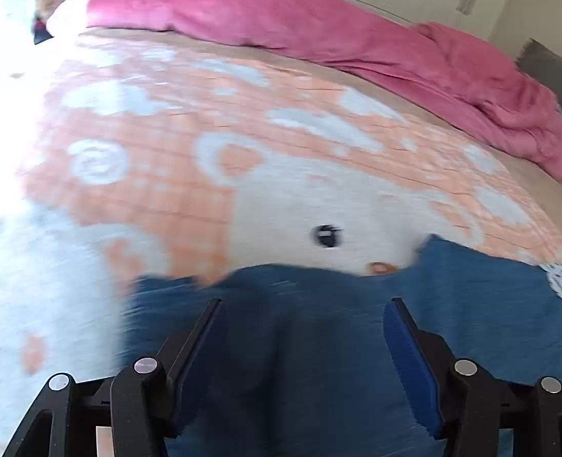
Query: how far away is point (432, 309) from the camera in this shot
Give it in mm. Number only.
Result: 218
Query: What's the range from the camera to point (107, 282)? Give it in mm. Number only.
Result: 187
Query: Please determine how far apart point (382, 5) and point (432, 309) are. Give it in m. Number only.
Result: 2.798
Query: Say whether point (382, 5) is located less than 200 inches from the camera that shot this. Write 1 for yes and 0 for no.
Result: 1
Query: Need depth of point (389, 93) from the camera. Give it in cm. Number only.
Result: 74.2
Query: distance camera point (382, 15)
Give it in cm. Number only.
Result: 213.8
